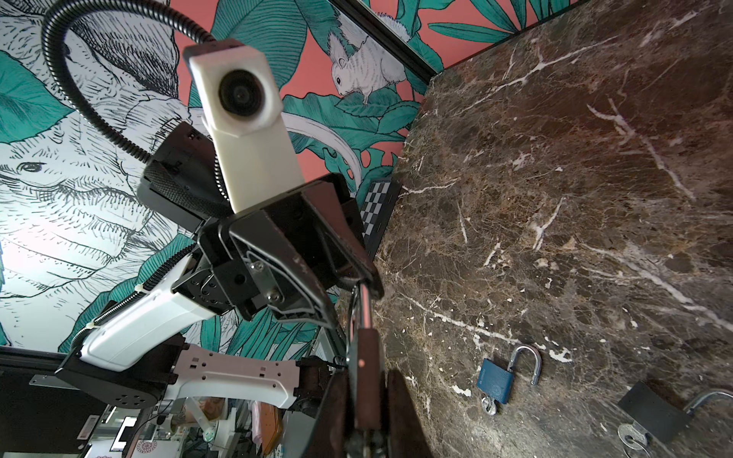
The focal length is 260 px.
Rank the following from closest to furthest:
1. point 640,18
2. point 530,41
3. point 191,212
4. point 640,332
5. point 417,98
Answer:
point 191,212, point 640,332, point 640,18, point 530,41, point 417,98

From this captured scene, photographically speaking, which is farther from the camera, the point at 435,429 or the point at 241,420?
the point at 241,420

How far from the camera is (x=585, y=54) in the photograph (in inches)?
14.34

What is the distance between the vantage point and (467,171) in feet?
1.603

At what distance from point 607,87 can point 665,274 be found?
23.2 cm

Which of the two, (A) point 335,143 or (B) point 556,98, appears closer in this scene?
(B) point 556,98

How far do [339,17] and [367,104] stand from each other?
20.5 cm

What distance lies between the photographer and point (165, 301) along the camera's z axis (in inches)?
10.26

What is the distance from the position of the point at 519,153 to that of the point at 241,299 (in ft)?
1.421

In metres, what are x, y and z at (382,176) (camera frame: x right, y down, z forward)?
(0.059, -0.178, 0.803)

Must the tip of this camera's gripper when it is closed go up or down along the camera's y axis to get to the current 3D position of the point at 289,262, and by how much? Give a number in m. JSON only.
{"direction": "up", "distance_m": 0.040}

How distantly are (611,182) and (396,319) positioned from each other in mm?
384

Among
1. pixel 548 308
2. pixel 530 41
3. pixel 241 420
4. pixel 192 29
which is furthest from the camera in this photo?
pixel 241 420

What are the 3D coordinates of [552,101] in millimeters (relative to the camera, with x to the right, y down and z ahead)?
(284, -192, 384)

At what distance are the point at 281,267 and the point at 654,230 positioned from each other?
13.49 inches

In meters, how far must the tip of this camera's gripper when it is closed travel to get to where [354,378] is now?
0.018

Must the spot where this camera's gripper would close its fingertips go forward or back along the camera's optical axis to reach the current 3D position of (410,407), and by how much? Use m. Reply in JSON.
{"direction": "back", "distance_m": 0.025}

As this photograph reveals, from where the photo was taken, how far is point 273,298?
0.496 ft

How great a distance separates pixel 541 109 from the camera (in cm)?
39.6

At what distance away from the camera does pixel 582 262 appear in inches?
11.31

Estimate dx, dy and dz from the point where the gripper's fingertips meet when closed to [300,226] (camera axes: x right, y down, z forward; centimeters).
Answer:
(-4.0, -5.7, 7.2)

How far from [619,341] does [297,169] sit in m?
0.323

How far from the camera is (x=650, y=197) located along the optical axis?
0.256 m

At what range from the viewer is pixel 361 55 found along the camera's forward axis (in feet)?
2.316

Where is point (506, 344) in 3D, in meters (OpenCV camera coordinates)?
(0.182, 0.128, 0.327)

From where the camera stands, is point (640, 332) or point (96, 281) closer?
point (640, 332)

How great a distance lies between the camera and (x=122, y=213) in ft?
1.902
